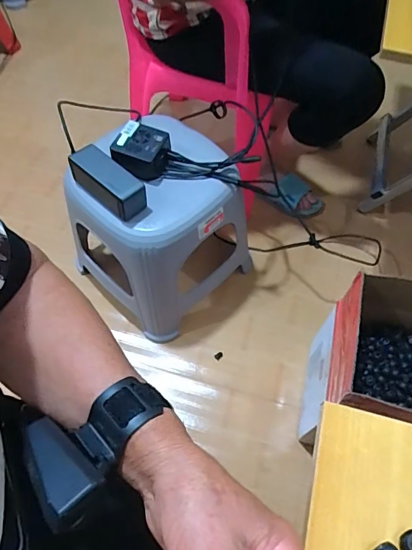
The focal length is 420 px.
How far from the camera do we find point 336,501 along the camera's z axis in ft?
0.958

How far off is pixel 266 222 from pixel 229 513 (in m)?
0.841

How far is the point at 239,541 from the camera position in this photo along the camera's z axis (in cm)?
20.9

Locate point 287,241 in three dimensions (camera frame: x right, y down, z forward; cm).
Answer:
(20.3, -8.4, 102.4)

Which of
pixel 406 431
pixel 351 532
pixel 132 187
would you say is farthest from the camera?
pixel 132 187

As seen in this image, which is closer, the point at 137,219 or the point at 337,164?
the point at 137,219

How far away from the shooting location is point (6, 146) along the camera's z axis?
1.163 m

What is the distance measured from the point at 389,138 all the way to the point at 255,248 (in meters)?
0.484

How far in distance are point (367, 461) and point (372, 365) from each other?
16.36 inches

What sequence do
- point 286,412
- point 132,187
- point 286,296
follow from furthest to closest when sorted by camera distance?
point 286,296, point 286,412, point 132,187

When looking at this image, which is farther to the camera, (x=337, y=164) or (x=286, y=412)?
(x=337, y=164)

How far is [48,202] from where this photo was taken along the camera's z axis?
43.91 inches

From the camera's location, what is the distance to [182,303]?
82.3cm

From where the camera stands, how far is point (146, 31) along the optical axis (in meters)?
0.770

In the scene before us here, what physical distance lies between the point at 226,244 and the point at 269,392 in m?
0.367

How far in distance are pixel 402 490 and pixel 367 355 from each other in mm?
425

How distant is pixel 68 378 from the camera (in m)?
0.284

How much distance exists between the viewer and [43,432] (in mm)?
268

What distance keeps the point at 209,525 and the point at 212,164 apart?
57.6 cm

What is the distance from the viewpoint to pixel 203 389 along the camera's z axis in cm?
82.7

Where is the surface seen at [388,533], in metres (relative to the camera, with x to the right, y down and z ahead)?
(0.127, 0.180, 0.282)

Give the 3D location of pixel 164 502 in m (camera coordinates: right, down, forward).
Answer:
(-0.023, 0.126, 0.228)

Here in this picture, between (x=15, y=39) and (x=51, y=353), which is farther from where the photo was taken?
(x=15, y=39)
